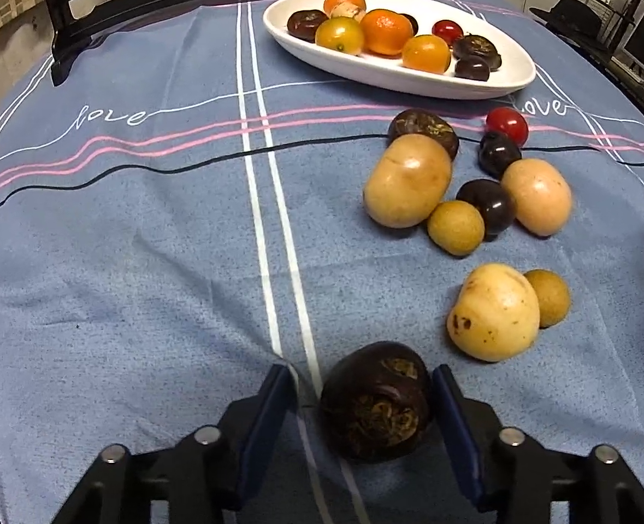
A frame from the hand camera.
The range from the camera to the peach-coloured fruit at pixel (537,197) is 147 mm.
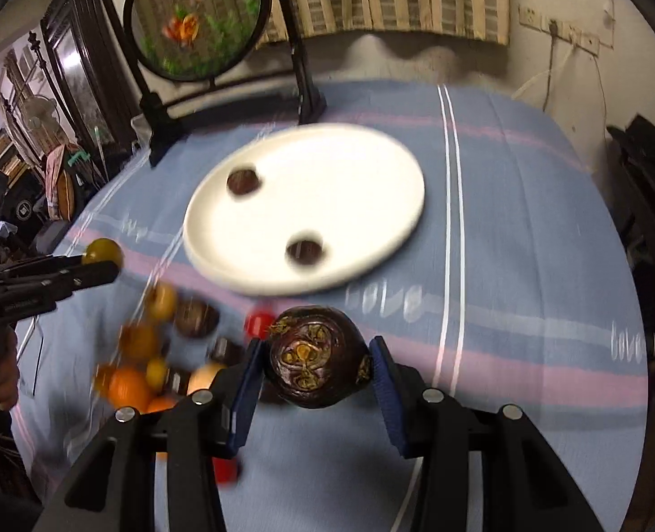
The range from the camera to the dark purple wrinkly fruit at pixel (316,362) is 100 mm.
